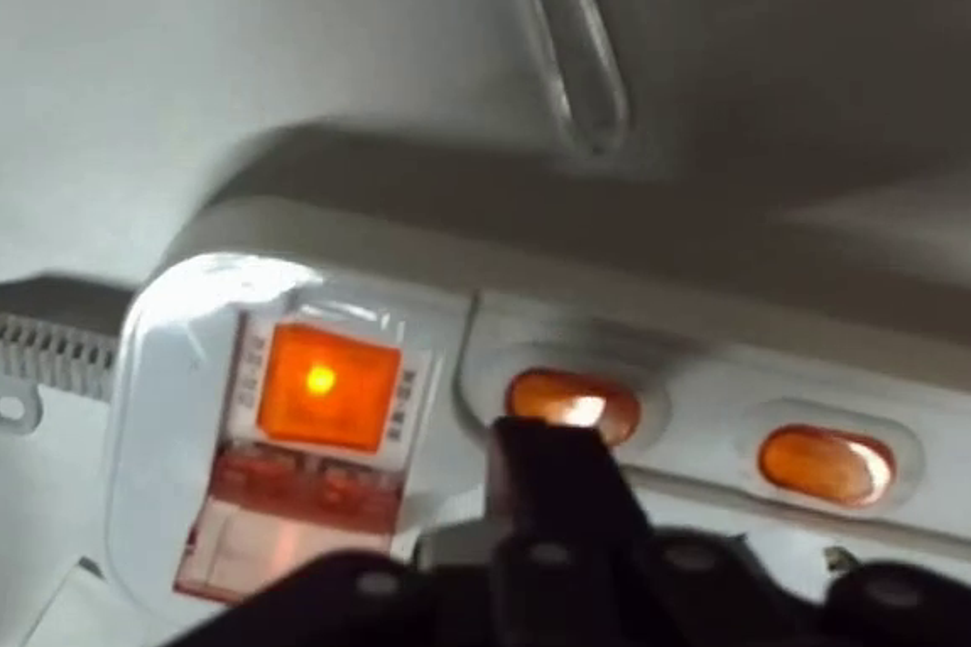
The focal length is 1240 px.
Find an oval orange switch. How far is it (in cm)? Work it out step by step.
Location: (829, 465)
Edges: (761, 448), (892, 480)
Apparent span = sqrt((892 - 761)^2 + (480 - 448)^2) = 135 px
Real span: about 2.2 cm
Depth = focal length * real span / apparent span = 1240 * 2.2 / 135 = 20.2 cm
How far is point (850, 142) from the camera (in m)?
0.217
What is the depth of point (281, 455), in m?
0.214
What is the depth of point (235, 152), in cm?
22.8
